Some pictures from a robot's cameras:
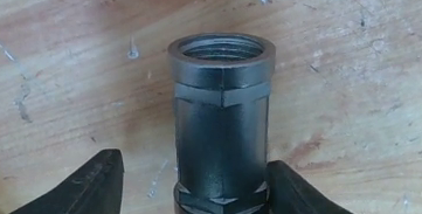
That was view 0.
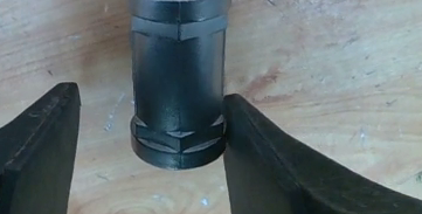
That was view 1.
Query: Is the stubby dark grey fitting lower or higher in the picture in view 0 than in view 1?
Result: Lower.
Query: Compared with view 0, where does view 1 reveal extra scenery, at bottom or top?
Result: Bottom.
